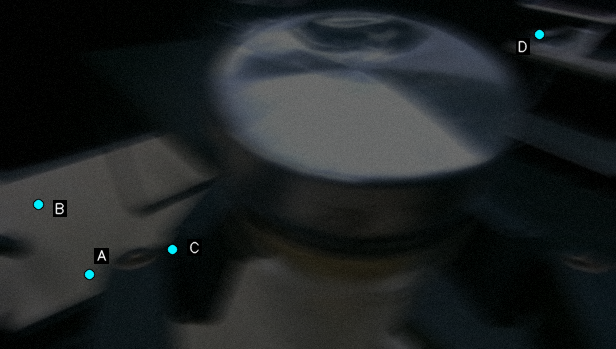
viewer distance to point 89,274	320mm
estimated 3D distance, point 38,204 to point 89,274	136mm
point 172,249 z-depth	69mm
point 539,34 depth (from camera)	1601mm
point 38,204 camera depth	380mm
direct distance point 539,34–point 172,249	2089mm
